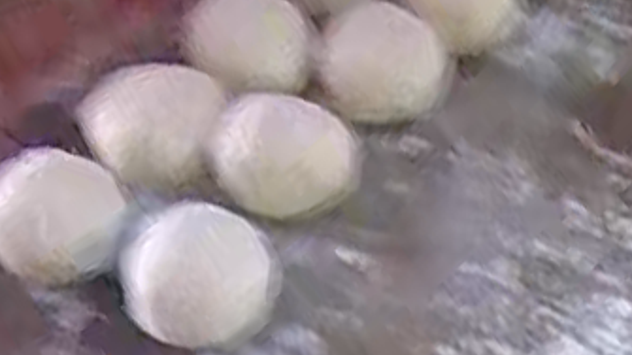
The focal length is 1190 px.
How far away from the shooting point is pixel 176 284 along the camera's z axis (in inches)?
16.62

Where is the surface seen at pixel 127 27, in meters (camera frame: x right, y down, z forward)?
(-0.103, -0.082, 0.657)

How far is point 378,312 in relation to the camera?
431 millimetres

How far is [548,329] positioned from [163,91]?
18.2 centimetres

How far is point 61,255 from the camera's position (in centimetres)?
43.7

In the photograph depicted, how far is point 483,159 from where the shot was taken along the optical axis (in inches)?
18.85

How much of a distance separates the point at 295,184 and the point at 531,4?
0.150 metres

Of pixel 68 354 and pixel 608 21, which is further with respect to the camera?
pixel 608 21

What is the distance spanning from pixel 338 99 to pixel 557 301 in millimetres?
121

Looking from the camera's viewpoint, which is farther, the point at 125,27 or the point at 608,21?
the point at 125,27

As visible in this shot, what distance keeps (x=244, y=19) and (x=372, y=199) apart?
9.1 centimetres

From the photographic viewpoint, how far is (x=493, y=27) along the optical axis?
518mm

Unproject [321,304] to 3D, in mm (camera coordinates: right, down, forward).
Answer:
(2, 46, 431)

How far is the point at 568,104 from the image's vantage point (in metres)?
0.500

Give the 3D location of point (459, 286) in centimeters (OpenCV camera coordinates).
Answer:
(5.2, 4.0, 43.3)

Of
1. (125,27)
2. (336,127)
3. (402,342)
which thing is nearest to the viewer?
(402,342)

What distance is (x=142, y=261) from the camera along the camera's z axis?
1.403 ft

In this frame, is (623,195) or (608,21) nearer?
(623,195)

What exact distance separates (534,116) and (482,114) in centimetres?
2.3

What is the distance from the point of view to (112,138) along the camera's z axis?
486 millimetres

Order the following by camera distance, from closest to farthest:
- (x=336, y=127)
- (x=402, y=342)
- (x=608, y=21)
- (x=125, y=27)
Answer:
(x=402, y=342) < (x=336, y=127) < (x=608, y=21) < (x=125, y=27)

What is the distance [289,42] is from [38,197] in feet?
0.431

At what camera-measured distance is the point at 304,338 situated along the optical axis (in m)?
0.425
